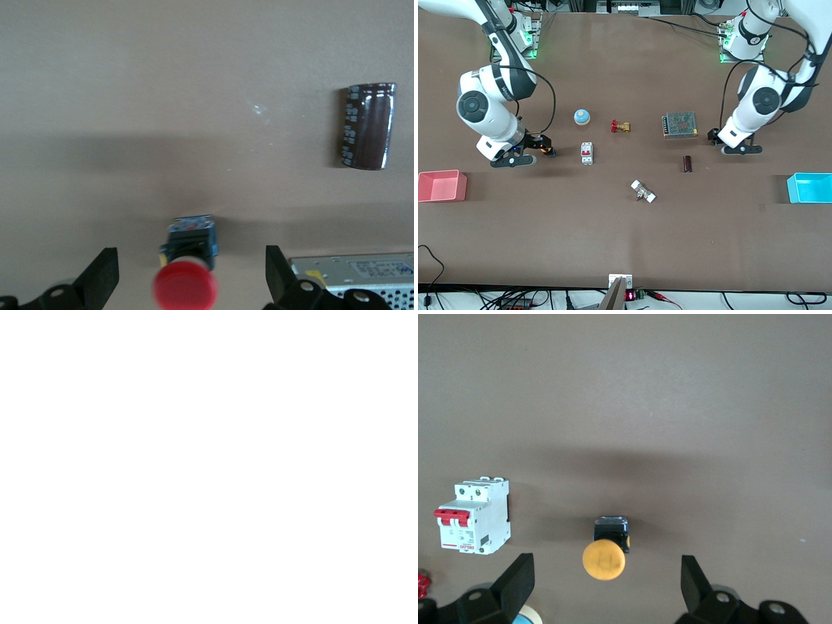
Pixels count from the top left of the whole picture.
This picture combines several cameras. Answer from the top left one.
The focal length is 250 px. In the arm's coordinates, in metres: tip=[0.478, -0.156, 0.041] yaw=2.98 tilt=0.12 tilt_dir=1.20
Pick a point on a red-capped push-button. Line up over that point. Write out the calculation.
Red-capped push-button: at (186, 271)
Spot straight below the gripper: (193, 252)
Error right in the image ≈ -0.001 m
Error up in the image ≈ 0.002 m
Image right, in the arm's axes = (cos(yaw), sin(yaw)) = (cos(2.98), sin(2.98)) = (-0.987, 0.161)
Image up, in the arm's axes = (-sin(yaw), cos(yaw)) = (-0.161, -0.987)
Move = error right × image right + error up × image up = -0.001 × (-0.987, 0.161) + 0.002 × (-0.161, -0.987) = (0.001, -0.002) m
New position = tip + move = (0.478, -0.156) + (0.001, -0.002) = (0.479, -0.158) m
Distance to move = √(0.001² + (-0.002)²) = 0.002 m
Already lined up (within 0.02 m)? 0.002 < 0.02, so yes
